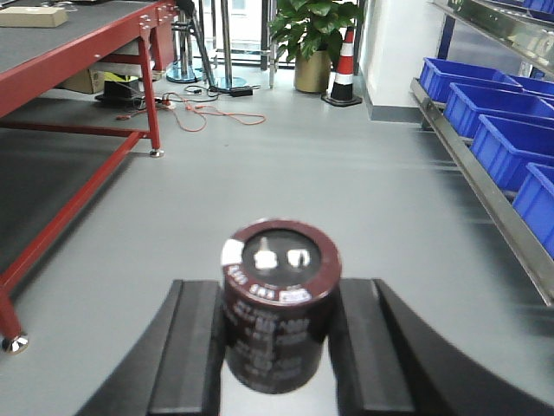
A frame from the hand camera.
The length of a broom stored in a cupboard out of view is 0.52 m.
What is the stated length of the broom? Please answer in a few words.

0.52 m

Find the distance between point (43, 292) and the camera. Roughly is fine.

Roughly 1.5 metres

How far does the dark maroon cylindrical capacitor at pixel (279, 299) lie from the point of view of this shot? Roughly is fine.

Roughly 0.1 metres

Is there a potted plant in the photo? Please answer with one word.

Yes

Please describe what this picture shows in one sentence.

A gripper holds a dark maroon, glossy, rounded object above a grey floor, with a red-framed table on the left, blue bins on the right, and a potted plant and a traffic cone in the background.

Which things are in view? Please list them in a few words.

Gripper, dark maroon object, red-framed table, blue bins, potted plant, traffic cone, cables

